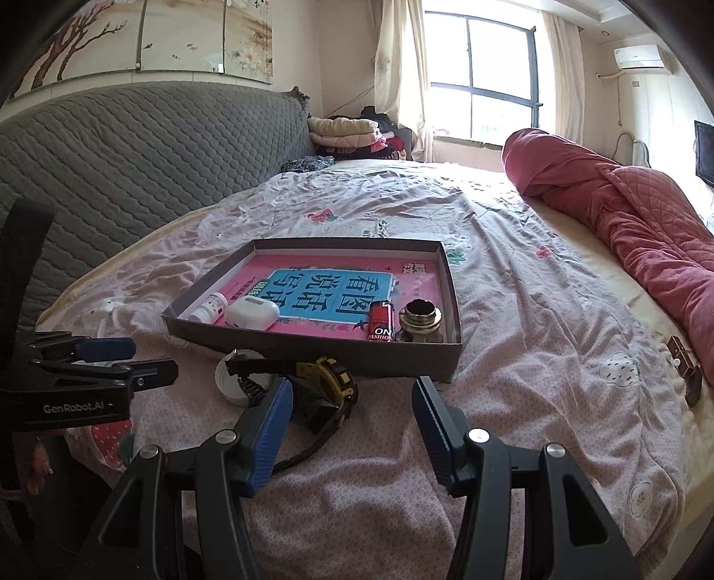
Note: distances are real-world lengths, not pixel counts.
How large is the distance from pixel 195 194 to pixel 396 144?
6.252ft

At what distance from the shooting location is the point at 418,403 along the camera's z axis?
10.5 cm

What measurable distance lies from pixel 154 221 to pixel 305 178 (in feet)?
2.09

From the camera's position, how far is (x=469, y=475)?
6.2 centimetres

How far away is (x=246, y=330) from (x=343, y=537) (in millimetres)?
176

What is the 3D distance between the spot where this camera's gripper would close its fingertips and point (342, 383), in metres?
0.06

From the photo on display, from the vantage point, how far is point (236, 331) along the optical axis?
0.735 ft

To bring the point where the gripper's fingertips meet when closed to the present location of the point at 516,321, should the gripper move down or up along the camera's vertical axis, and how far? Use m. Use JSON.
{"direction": "up", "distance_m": 0.027}

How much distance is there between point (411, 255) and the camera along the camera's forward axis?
38.9 cm

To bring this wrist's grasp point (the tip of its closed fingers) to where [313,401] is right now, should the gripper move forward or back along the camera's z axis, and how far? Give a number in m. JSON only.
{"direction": "forward", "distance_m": 0.042}

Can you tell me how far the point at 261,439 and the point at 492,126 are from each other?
12.703 ft

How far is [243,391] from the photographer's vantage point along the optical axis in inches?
7.95

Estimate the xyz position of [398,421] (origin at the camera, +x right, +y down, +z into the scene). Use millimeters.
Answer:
(32, 80, 189)

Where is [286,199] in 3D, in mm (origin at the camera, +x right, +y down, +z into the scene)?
(-200, -332, 739)

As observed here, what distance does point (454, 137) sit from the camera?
7.513 ft

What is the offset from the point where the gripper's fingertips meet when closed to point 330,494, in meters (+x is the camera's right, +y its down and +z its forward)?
(-0.016, 0.072, 0.008)

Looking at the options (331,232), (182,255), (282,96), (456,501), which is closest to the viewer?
(456,501)

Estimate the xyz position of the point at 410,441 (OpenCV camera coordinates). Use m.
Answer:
(0.037, 0.085, 0.163)

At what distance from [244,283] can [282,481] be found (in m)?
0.28

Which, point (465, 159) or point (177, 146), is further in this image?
point (465, 159)

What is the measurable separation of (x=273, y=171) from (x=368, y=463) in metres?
1.47

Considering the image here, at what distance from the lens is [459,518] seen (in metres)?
0.12

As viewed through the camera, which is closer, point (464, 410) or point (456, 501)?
point (456, 501)

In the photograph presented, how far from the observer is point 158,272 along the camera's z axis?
38.9 centimetres

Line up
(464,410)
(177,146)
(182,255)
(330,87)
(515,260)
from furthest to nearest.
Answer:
(330,87)
(177,146)
(182,255)
(515,260)
(464,410)

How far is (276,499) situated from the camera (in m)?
0.13

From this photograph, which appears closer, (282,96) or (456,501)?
(456,501)
